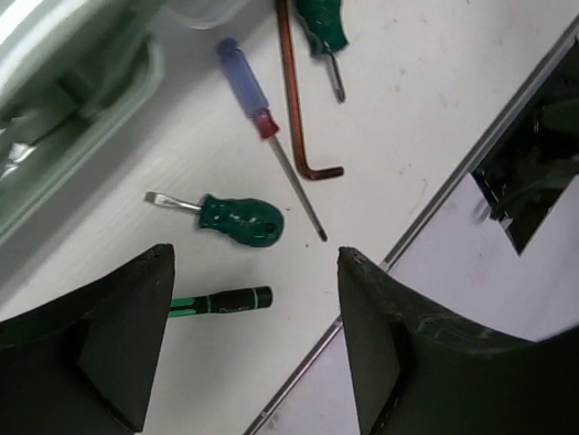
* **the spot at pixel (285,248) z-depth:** 34 centimetres
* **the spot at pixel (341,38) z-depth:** 32 centimetres
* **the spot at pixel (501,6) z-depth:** 42 centimetres
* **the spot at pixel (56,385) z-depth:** 7 centimetres
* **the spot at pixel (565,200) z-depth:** 50 centimetres
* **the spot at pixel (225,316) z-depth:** 33 centimetres
